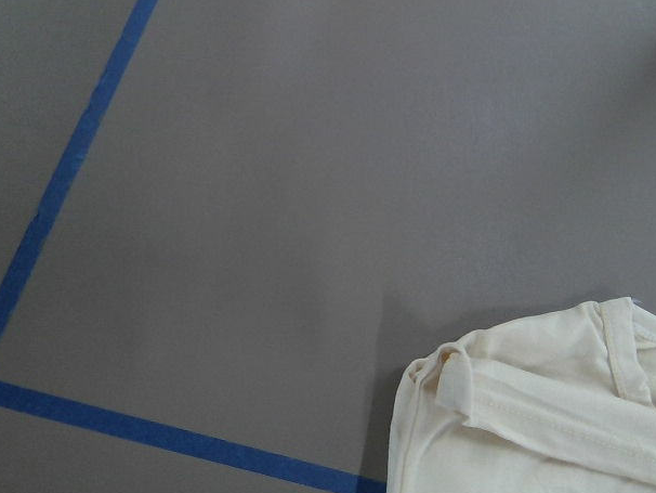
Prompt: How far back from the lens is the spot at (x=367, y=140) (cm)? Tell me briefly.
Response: 28.9 cm from the camera.

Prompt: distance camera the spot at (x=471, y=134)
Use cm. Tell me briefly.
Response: Approximately 30.5 cm.

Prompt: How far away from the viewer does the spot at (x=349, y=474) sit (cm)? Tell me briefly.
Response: I'd estimate 23.7 cm.

